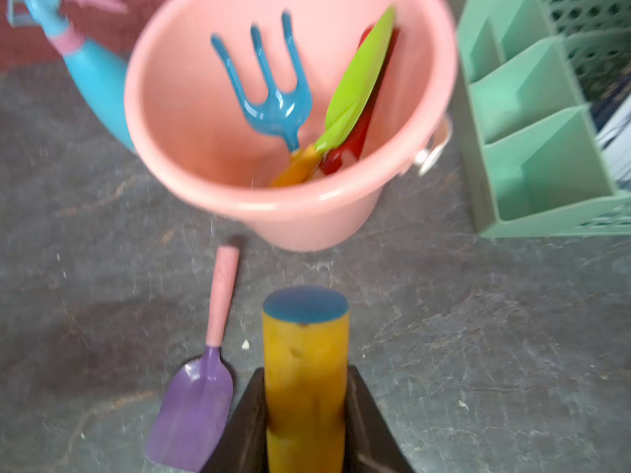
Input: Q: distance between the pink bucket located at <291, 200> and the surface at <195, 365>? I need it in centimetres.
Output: About 23.8 cm.
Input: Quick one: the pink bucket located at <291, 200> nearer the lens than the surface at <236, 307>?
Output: Yep.
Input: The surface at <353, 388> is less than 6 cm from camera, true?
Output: Nope.
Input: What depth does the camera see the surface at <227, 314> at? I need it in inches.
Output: About 11.6 in.
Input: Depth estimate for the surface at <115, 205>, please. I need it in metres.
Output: About 0.363 m.
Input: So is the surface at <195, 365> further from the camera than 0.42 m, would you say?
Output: Nope.
